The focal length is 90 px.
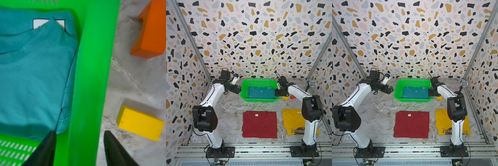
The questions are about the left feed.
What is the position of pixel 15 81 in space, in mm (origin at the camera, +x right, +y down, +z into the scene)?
(-97, -3, 131)

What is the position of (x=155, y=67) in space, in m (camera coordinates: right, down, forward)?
(0.112, -0.022, 0.147)

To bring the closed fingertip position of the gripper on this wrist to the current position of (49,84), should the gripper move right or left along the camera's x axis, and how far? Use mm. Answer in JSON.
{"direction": "left", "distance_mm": 43}

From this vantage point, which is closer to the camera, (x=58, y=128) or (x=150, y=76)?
(x=58, y=128)

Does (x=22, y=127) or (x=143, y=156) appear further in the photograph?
(x=143, y=156)

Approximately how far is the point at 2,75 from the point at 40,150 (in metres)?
0.121

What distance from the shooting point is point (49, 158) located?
0.251 feet

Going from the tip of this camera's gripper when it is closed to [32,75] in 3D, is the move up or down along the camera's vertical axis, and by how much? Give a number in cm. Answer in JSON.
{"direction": "up", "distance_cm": 6.0}

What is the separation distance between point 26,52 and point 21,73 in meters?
0.029

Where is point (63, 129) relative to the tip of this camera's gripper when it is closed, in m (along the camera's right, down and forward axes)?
(-0.024, 0.007, 0.028)

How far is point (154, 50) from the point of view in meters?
0.118

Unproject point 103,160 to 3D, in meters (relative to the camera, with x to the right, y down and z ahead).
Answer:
(0.034, 0.123, 0.159)

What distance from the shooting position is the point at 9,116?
13.0cm

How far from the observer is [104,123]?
15.5 cm

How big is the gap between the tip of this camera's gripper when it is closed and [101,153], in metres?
0.094

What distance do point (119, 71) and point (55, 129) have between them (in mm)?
126

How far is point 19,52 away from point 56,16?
7.0cm

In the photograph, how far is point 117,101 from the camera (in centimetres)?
15.2

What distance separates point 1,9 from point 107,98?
8.28 inches

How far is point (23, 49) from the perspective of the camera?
0.127 metres

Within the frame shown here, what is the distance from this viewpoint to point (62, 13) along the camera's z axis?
131 millimetres

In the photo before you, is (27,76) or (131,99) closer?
(27,76)

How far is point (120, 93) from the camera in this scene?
152mm

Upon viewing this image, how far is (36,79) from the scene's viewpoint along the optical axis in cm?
12.6

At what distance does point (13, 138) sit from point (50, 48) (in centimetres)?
13.7
